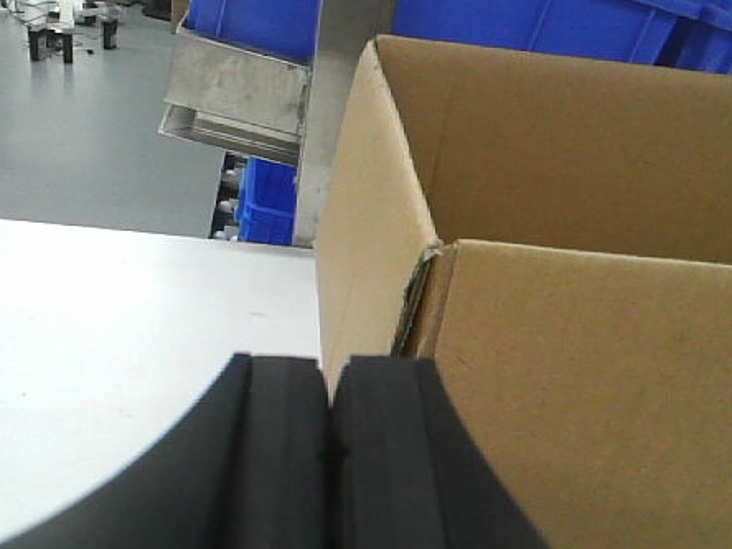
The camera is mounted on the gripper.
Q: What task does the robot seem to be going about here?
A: The gripper seems to be working at or near an open carton, perhaps to handle it or its contents.
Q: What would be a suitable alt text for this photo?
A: A dark two-fingered gripper in front of an open cardboard box on a white surface, with blue plastic bins behind.
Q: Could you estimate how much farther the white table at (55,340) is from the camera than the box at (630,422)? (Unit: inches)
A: Looks like 12.7in.
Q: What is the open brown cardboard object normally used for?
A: Packing, storing or shipping items
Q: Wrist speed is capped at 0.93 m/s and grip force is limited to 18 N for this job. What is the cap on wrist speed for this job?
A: 0.93 m/s
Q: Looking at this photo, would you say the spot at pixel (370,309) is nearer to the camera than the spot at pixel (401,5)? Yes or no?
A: Yes.
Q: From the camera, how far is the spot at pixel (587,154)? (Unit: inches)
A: 21.1in, roughly.
